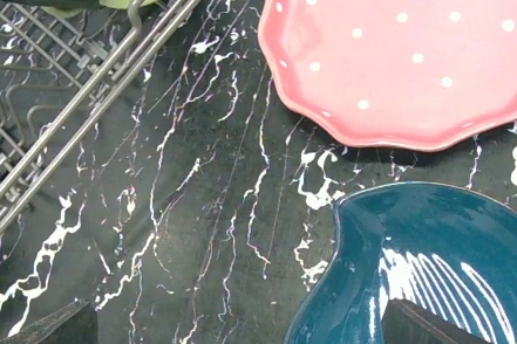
> If the camera were level and pointing due north, would the pink plate located at (417, 47) be toward the east or west?
A: west
B: east
B
> If each half of the frame held a separate inventory, which half's inventory, right or left, would be missing the pink plate located at (417, 47)?
A: right
B: left
B
